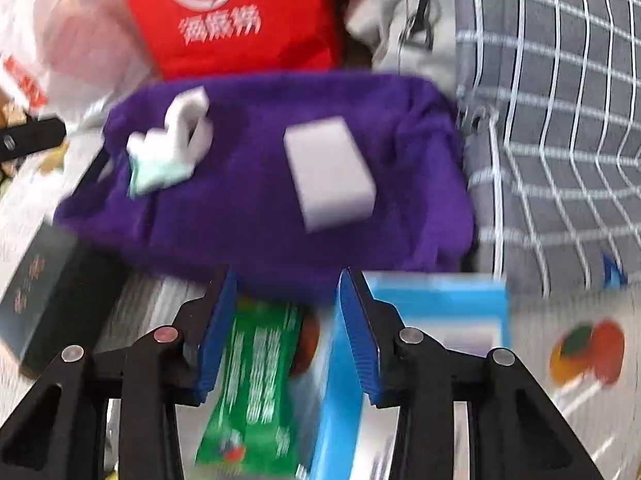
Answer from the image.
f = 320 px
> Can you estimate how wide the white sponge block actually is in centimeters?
Roughly 5 centimetres.
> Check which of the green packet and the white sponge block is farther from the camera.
That would be the white sponge block.
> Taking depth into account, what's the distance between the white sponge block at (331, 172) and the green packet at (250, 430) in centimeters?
I get 18 centimetres.
